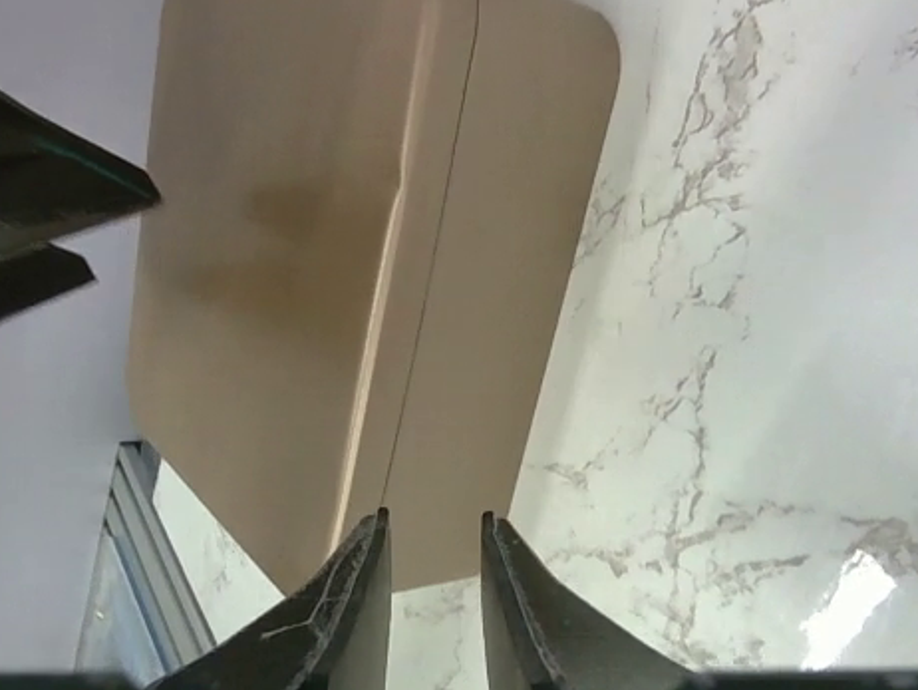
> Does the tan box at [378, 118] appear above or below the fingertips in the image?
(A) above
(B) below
A
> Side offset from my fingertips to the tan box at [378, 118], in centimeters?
1.3 cm to the left
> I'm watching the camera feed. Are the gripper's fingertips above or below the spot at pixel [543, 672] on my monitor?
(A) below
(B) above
B
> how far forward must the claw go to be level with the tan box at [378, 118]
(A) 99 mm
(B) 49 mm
A
